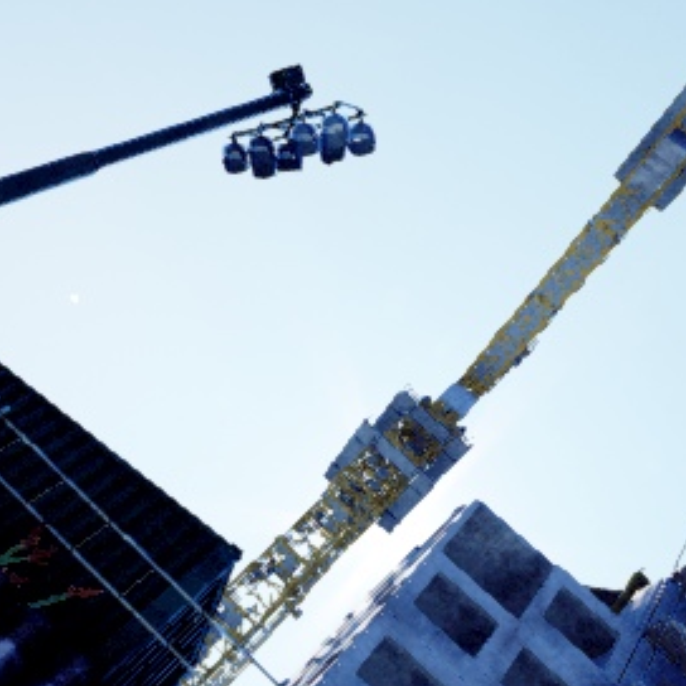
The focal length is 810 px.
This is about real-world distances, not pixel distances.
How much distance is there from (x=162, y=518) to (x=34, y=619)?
8.70 feet

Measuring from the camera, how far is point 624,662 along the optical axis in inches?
1214

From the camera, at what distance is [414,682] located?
2769cm

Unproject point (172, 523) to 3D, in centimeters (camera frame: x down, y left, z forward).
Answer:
(200, 187, 851)

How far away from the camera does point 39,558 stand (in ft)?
24.7

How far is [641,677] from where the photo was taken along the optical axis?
2827cm

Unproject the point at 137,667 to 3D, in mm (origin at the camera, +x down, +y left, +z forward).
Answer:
(3434, 2161, 7865)

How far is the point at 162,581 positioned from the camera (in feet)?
25.7

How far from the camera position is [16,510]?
26.0ft

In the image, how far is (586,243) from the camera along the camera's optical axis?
172ft

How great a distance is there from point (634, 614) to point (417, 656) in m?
12.1

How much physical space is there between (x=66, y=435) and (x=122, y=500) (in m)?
1.15

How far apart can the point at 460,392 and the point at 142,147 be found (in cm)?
4711

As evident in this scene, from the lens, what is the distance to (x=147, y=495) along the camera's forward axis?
343 inches

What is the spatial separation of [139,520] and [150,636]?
4.80ft

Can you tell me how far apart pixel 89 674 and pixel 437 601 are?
27165 millimetres

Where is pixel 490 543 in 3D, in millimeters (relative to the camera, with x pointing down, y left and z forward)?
(8589, -6050, 34053)

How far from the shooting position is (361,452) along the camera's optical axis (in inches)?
1909
